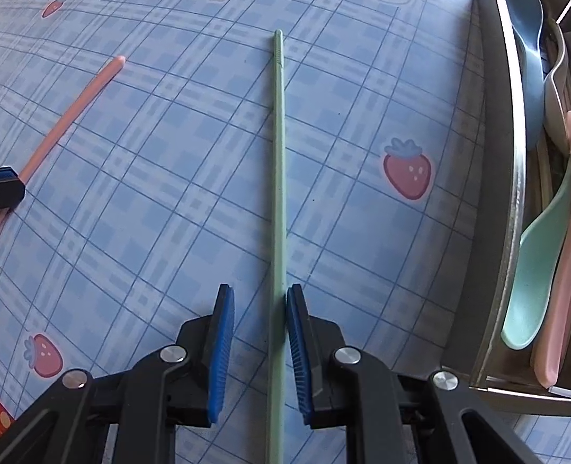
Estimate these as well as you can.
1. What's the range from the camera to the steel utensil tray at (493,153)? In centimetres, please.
12.9 cm, roughly.
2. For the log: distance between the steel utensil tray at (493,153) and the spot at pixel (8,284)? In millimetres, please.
Just about 269 mm.
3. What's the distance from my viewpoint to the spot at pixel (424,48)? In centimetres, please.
The camera is 16.0 cm from the spot at pixel (424,48).
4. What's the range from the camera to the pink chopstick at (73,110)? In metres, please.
I'd estimate 0.155 m.
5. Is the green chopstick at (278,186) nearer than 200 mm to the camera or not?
Yes
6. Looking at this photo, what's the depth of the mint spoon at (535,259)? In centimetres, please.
Estimated at 12.0 cm.
